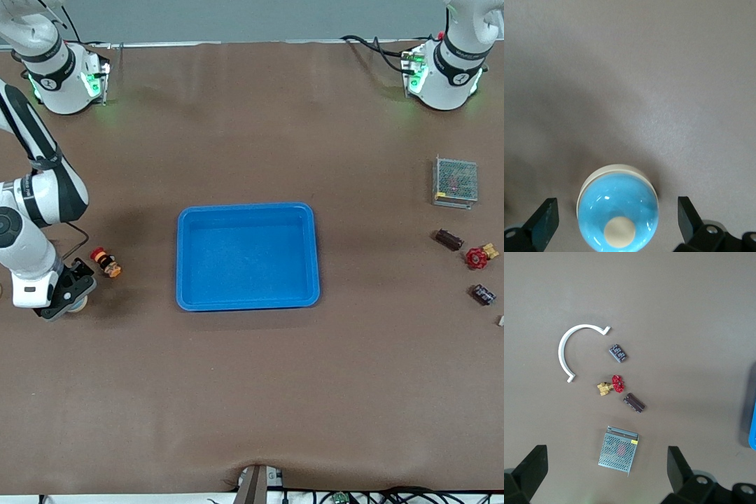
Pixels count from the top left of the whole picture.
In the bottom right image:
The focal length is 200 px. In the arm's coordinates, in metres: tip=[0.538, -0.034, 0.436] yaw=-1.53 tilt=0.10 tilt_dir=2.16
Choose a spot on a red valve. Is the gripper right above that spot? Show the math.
Red valve: at (616, 382)
Going straight down, the gripper lands at: (630, 379)
Offset right in the picture ≈ -0.034 m
Offset up in the picture ≈ -0.003 m
Picture right, in the arm's axes = (cos(yaw), sin(yaw)) = (cos(-1.53), sin(-1.53)) = (0.041, -0.999)
Picture up, in the arm's axes = (-sin(yaw), cos(yaw)) = (0.999, 0.041)
Move = offset right × picture right + offset up × picture up = -0.034 × (0.041, -0.999) + (-0.003) × (0.999, 0.041) = (-0.004, 0.034) m
New position = tip + move = (0.538, -0.034) + (-0.004, 0.034) = (0.534, 0.000) m
Length of the move = √((-0.004)² + 0.034²) = 0.034 m
Lined up (within 0.02 m)? 0.034 ≥ 0.02, so no
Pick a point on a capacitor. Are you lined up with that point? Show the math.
Capacitor: at (634, 403)
Going straight down, the gripper lands at: (630, 379)
Offset right in the picture ≈ 0.013 m
Offset up in the picture ≈ -0.065 m
Picture right, in the arm's axes = (cos(yaw), sin(yaw)) = (cos(-1.53), sin(-1.53)) = (0.041, -0.999)
Picture up, in the arm's axes = (-sin(yaw), cos(yaw)) = (0.999, 0.041)
Move = offset right × picture right + offset up × picture up = 0.013 × (0.041, -0.999) + (-0.065) × (0.999, 0.041) = (-0.064, -0.016) m
New position = tip + move = (0.538, -0.034) + (-0.064, -0.016) = (0.474, -0.050) m
Length of the move = √((-0.064)² + (-0.016)²) = 0.066 m
Lined up (within 0.02 m)? 0.066 ≥ 0.02, so no
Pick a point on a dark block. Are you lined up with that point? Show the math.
Dark block: at (618, 352)
Going straight down, the gripper lands at: (630, 379)
Offset right in the picture ≈ -0.029 m
Offset up in the picture ≈ 0.079 m
Picture right, in the arm's axes = (cos(yaw), sin(yaw)) = (cos(-1.53), sin(-1.53)) = (0.041, -0.999)
Picture up, in the arm's axes = (-sin(yaw), cos(yaw)) = (0.999, 0.041)
Move = offset right × picture right + offset up × picture up = -0.029 × (0.041, -0.999) + 0.079 × (0.999, 0.041) = (0.078, 0.032) m
New position = tip + move = (0.538, -0.034) + (0.078, 0.032) = (0.616, -0.002) m
Length of the move = √(0.078² + 0.032²) = 0.084 m
Lined up (within 0.02 m)? 0.084 ≥ 0.02, so no
